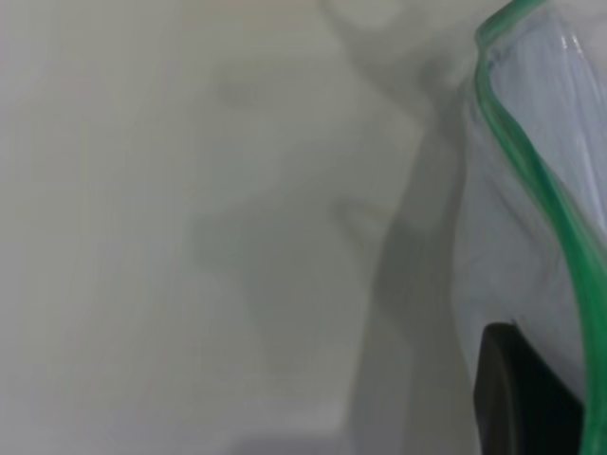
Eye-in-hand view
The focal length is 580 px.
What is the depth value of point 216,118? Use cm.
Answer:
I'd estimate 33.6cm.
What's the distance from my viewpoint to point 87,245? Use cm.
Answer:
Approximately 31.5cm.
Estimate, in the real 3D scene, the distance from point 152,121 to point 156,105. Use cm.
Answer:
roughly 1.1cm
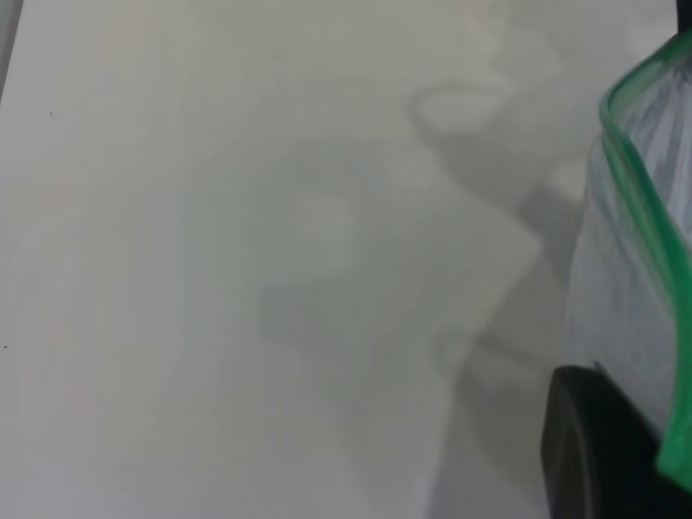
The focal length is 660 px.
What is the depth value of point 142,366? Use cm.
Answer:
I'd estimate 34.8cm.
What's the distance from my viewpoint to point 164,268? Use cm.
Answer:
Approximately 37.1cm.
Estimate, in the real 3D scene, the distance from point 408,42 to point 425,60. Use cm.
Answer:
roughly 1.9cm
